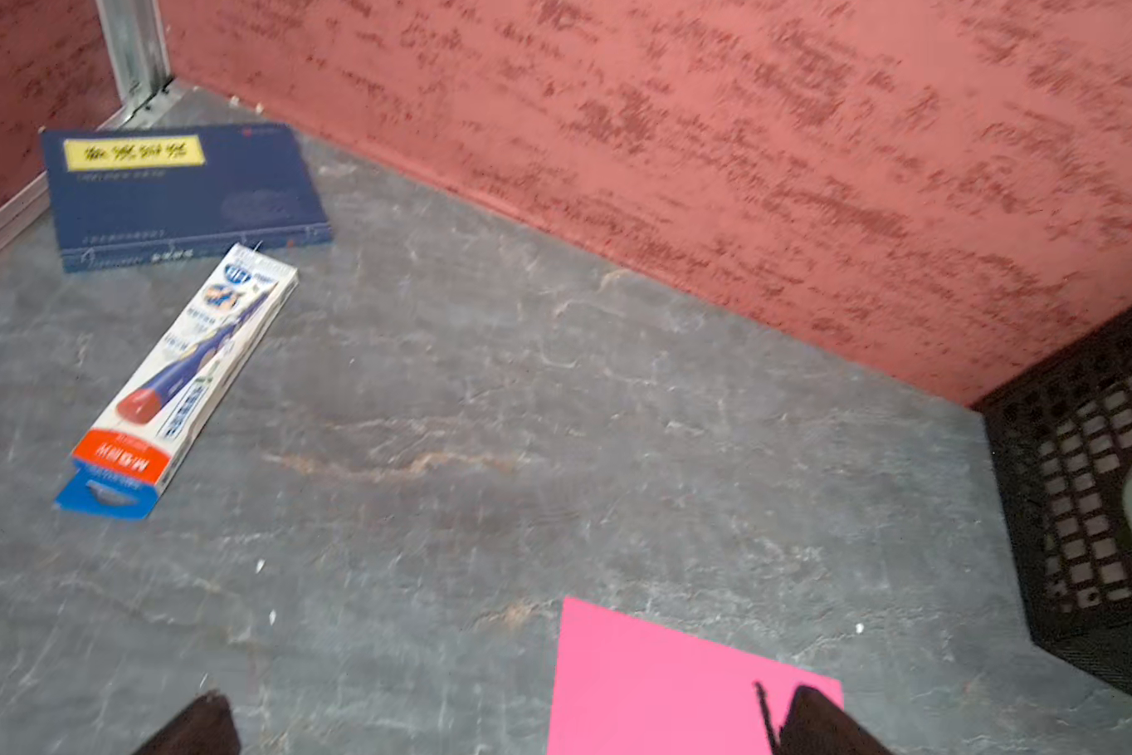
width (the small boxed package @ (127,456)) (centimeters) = 5.1
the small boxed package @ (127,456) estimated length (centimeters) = 19.7
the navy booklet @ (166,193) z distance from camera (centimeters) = 43.1
